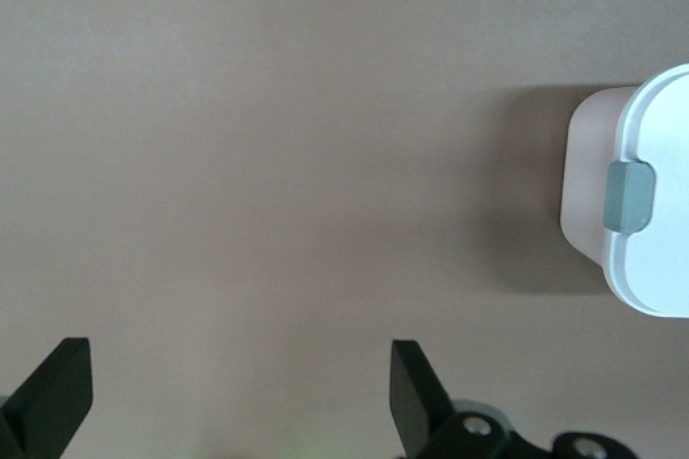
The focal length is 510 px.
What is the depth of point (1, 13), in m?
0.59
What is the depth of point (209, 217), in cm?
62.6
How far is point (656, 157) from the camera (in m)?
0.45
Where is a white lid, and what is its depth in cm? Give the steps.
Pixel: (646, 249)
Edges: (646, 83), (646, 312)
Apparent span = 312 - 83 = 229 px
Physical span ≈ 21.5 cm
Distance from the camera = focal length · physical span / apparent span = 510 · 21.5 / 229 = 47.9 cm
